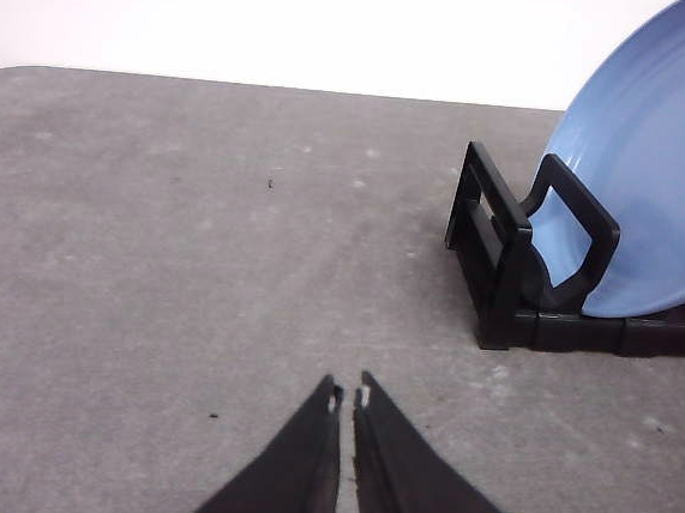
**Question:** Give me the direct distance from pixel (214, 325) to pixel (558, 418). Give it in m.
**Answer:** 0.188 m

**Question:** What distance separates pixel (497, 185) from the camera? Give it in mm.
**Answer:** 313 mm

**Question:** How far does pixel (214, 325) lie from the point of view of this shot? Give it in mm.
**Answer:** 307 mm

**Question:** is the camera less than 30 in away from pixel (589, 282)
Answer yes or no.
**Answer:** Yes

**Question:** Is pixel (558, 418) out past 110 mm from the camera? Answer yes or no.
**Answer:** Yes

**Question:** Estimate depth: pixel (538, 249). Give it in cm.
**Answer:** 36.9 cm

